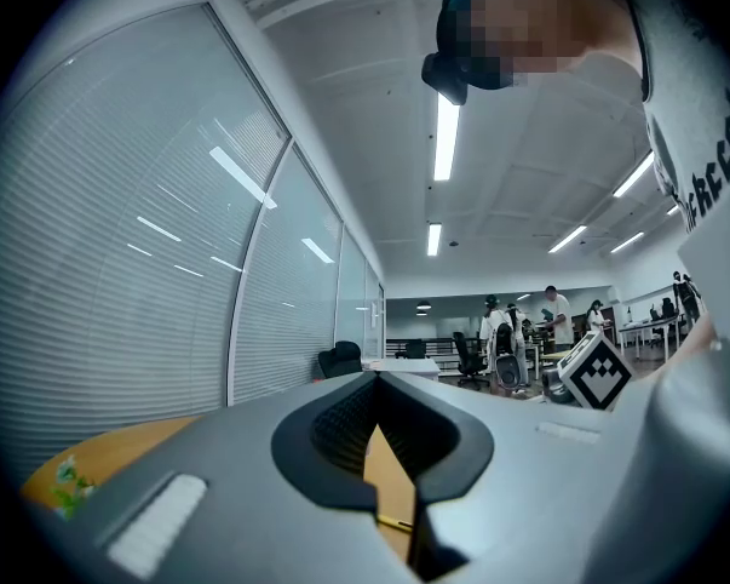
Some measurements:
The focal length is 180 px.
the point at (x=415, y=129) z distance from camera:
1.8 m
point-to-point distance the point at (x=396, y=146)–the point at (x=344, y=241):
1.6 m
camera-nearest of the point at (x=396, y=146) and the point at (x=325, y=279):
The point at (x=325, y=279)
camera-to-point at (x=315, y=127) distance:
1.3 m
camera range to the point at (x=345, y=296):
2.0 m
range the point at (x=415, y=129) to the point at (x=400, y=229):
2.2 m
